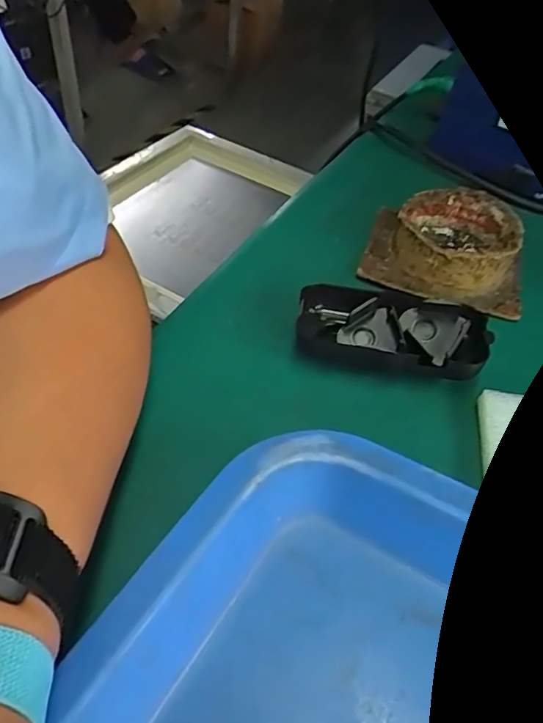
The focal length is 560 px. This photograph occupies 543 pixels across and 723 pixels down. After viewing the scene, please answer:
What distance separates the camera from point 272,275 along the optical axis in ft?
1.25

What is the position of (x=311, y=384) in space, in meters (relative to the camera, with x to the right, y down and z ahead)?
(0.023, 0.014, 0.327)

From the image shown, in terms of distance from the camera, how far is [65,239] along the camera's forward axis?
257 mm

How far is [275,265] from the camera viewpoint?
0.39m

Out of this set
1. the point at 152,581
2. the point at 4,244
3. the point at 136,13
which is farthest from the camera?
the point at 136,13

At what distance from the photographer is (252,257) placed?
400 mm

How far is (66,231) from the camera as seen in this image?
0.26 meters

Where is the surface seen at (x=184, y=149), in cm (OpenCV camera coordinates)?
(-14.8, -36.1, 94.8)

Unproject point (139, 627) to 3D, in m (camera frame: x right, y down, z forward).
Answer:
(-0.046, 0.093, 0.195)

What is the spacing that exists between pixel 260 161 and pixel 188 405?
0.71 meters

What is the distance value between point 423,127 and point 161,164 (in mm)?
556

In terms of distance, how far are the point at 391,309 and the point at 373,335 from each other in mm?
19

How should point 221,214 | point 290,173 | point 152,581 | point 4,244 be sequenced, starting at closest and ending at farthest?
point 152,581, point 4,244, point 221,214, point 290,173

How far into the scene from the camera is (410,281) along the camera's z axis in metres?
0.39

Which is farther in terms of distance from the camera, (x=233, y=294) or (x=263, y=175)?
(x=263, y=175)

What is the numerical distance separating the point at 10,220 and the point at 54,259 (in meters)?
0.03

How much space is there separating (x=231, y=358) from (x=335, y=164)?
249 mm

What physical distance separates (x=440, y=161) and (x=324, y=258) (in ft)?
0.61

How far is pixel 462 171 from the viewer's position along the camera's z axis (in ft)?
1.62

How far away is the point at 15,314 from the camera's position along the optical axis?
0.26 meters

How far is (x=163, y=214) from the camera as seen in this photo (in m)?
0.85

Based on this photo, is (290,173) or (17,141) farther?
(290,173)

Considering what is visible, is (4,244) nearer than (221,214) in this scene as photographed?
Yes
